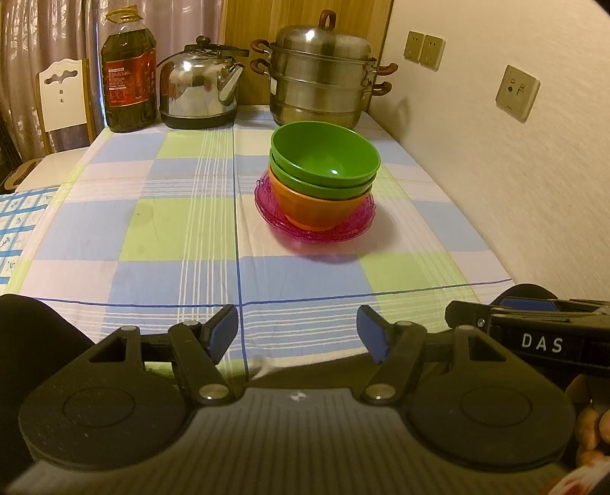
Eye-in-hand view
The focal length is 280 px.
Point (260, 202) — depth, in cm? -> approximately 40.2 centimetres
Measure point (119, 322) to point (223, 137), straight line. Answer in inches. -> approximately 20.0 inches
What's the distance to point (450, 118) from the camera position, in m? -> approximately 0.548 metres
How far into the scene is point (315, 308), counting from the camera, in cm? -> approximately 34.1 centimetres
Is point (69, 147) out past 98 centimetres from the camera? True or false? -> true
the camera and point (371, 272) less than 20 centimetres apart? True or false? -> false
